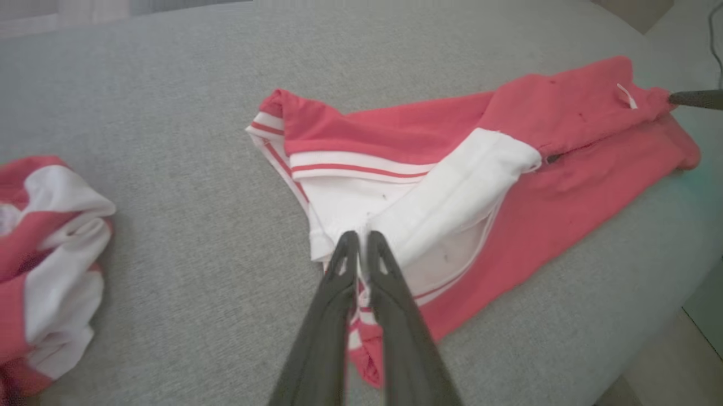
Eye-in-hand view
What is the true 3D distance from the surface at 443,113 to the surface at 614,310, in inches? I get 8.2 in.
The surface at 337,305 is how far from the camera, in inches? Estimated at 2.7 in.
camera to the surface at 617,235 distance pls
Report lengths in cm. It's about 23.1 cm away.
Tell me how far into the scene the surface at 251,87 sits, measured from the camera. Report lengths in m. Roughly 0.223 m from the viewpoint.
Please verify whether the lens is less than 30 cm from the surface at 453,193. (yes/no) yes
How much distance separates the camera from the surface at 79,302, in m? Approximately 0.122 m.
